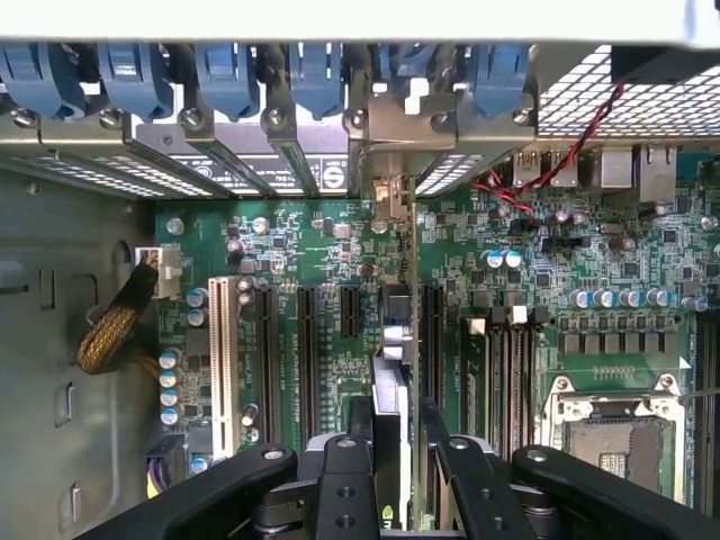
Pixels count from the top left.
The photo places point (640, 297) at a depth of 22.4 centimeters.
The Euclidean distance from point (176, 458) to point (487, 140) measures 19.5 centimeters.
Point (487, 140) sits 11.0 centimeters from the camera.
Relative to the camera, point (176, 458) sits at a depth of 20.8 centimeters.
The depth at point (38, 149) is 11.0 centimeters.
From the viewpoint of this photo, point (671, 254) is 22.5 centimeters away.
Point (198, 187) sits 18.4 centimeters from the camera.
